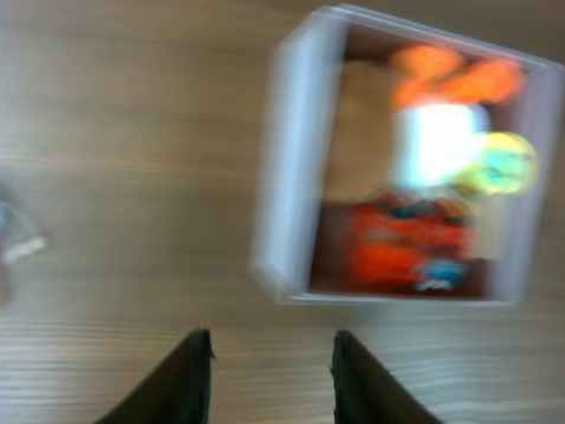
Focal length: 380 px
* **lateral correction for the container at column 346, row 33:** right
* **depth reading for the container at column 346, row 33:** 27 centimetres
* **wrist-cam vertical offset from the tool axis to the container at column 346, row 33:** up: 7 centimetres
